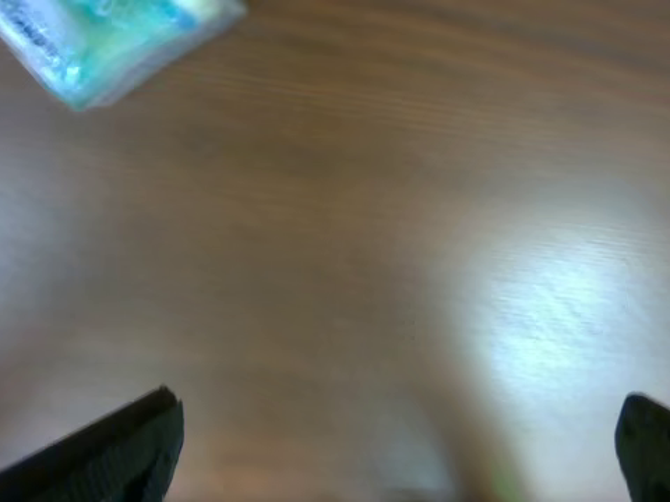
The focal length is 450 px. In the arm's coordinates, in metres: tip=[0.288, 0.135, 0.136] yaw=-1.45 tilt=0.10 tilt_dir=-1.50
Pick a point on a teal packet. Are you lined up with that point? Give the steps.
Teal packet: at (90, 43)
Where the gripper would land: (372, 200)
Gap right in the picture ≈ -0.098 m
Gap up in the picture ≈ 0.070 m
Picture right, in the arm's axes = (cos(yaw), sin(yaw)) = (cos(-1.45), sin(-1.45)) = (0.121, -0.993)
Picture up, in the arm's axes = (-sin(yaw), cos(yaw)) = (0.993, 0.121)
Move = gap right × picture right + gap up × picture up = -0.098 × (0.121, -0.993) + 0.070 × (0.993, 0.121) = (0.058, 0.106) m
Target = tip + move = (0.288, 0.135) + (0.058, 0.106) = (0.346, 0.241) m
Distance to move = √(0.058² + 0.106²) = 0.121 m
Lined up (within 0.02 m)? 0.121 ≥ 0.02, so no
